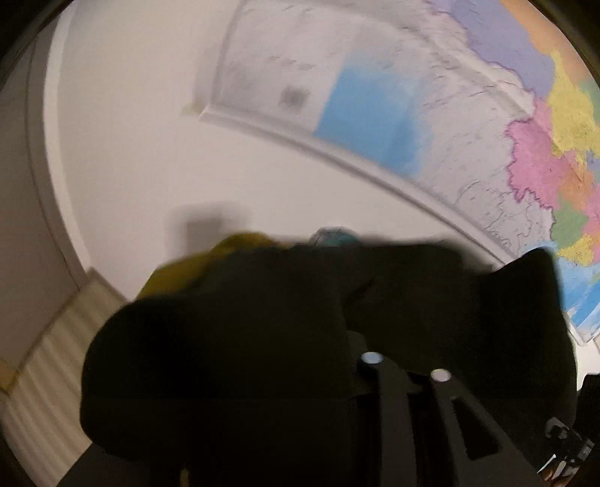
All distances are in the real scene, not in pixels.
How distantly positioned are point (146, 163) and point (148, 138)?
0.162 feet

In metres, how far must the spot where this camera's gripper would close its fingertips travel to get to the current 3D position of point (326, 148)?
0.177

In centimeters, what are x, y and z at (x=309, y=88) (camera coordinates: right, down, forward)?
(0.9, -17.0, 18.8)

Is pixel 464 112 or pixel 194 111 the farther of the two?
pixel 194 111

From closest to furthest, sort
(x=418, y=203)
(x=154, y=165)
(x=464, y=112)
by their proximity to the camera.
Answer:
1. (x=464, y=112)
2. (x=418, y=203)
3. (x=154, y=165)

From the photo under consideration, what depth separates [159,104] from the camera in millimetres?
239

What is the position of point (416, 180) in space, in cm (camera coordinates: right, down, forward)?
(11.9, -7.9, 20.9)

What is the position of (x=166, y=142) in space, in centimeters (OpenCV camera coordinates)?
(-20.3, -17.3, 27.6)

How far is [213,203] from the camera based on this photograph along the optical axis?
0.315 metres

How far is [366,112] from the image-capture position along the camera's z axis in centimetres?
18.6

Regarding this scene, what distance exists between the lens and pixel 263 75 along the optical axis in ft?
0.622

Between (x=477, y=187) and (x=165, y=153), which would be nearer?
(x=477, y=187)

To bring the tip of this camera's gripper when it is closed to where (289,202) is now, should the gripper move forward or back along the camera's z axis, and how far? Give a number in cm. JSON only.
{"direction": "forward", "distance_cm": 14.6}

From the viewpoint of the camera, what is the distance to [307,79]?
0.596ft

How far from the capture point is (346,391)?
73 millimetres

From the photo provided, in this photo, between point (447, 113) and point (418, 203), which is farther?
point (418, 203)

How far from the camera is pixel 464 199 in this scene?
19.8 cm

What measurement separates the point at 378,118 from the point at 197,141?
8.96 inches

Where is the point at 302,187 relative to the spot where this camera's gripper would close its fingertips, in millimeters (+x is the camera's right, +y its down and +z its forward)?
(2, -115, 129)

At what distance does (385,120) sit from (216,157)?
209mm

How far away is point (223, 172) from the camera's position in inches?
11.00

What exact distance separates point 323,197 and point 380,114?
11.4 cm

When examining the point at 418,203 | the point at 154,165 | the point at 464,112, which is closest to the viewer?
the point at 464,112

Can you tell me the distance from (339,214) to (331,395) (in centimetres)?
21.9

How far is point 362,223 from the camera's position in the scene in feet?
0.853

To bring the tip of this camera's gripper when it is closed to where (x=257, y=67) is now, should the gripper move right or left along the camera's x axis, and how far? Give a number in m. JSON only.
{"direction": "left", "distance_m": 0.047}

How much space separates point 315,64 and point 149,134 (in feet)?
0.910
